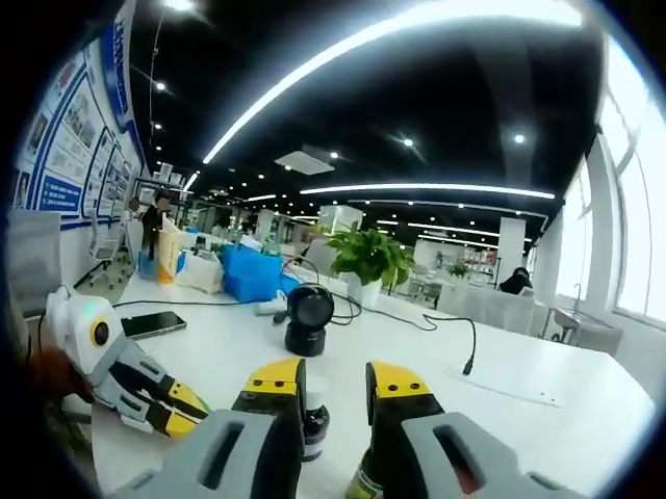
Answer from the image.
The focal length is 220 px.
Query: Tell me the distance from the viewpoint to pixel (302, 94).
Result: I'd estimate 2.30 meters.
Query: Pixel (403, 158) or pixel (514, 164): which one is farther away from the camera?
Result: Farther: pixel (403, 158)
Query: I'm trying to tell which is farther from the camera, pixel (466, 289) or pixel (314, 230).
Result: It's pixel (314, 230).
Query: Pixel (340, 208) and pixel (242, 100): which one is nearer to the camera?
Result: That's pixel (242, 100).
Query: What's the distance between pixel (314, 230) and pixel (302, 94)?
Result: ~2.80 meters
